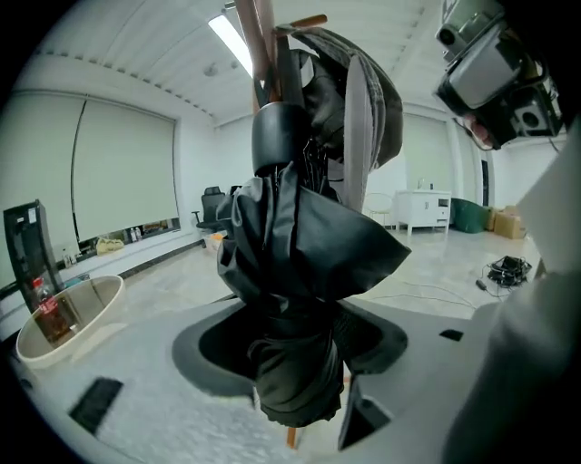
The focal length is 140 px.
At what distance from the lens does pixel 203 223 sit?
2327 mm

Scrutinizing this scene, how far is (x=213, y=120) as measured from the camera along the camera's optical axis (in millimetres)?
2555

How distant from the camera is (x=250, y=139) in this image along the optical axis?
2631mm

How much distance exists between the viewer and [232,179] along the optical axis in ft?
9.47

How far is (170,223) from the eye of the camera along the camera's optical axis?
2.28 metres

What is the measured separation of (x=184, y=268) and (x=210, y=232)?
1.42m

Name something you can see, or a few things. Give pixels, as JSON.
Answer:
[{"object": "folded black umbrella", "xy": [300, 272]}, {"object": "grey cap", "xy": [363, 109]}]

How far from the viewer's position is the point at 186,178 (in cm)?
217.4

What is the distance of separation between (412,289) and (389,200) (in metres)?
2.15

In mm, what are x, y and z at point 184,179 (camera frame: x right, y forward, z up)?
(-2032, 2143, 972)

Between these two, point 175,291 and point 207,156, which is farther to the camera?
point 207,156

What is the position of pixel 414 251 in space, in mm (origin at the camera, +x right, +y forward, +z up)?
(1613, 1418, -276)

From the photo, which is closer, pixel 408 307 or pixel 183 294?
pixel 408 307

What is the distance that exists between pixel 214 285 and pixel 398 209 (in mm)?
3253

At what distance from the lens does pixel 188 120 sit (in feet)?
6.33

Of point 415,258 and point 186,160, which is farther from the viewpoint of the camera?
point 186,160

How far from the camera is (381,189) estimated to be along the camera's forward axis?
93.14 inches

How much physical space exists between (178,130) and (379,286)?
387.9cm
